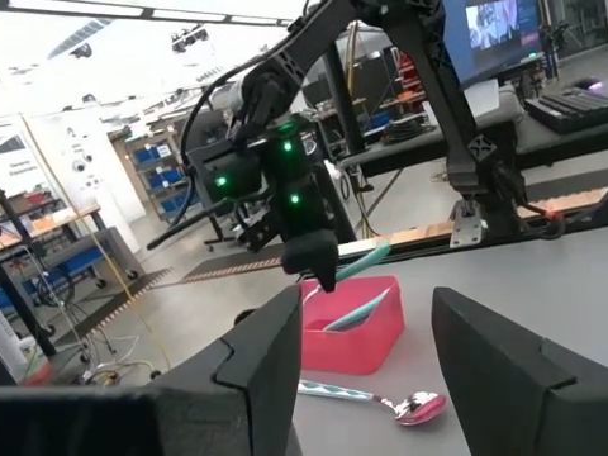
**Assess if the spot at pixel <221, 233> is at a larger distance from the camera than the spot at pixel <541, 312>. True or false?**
true

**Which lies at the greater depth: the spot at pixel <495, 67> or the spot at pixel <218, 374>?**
The spot at pixel <495, 67>, by depth.

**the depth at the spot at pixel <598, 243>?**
It's roughly 0.526 meters from the lens.

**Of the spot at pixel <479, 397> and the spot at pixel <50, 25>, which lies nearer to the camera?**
the spot at pixel <479, 397>

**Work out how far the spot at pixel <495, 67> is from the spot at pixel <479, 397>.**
It's about 1.181 meters.

